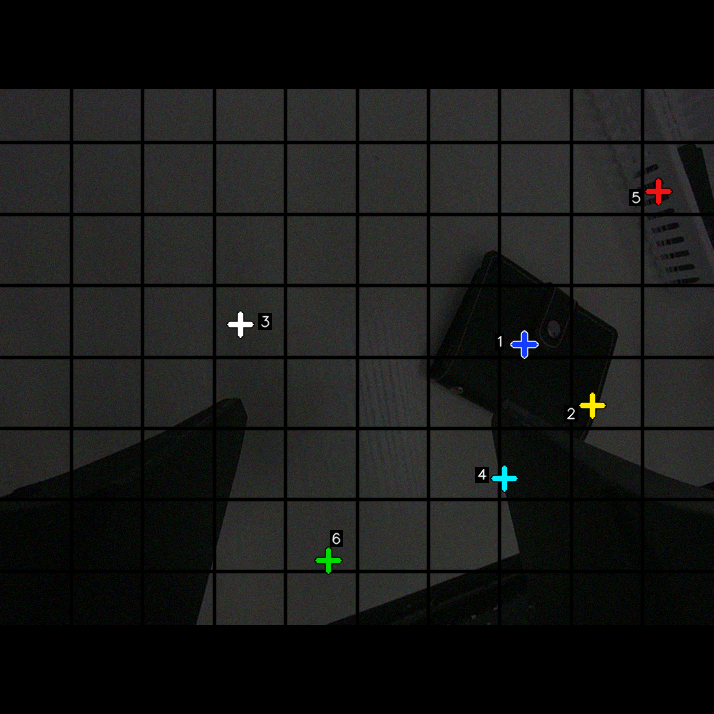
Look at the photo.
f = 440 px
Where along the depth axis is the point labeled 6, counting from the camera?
Approx. 21.7cm.
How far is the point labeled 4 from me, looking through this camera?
Approx. 13.8cm.
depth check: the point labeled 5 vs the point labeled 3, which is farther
The point labeled 5.
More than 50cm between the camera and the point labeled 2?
No.
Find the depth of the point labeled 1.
Approx. 23.8cm.
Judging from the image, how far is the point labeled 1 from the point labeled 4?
Approx. 11.8cm.
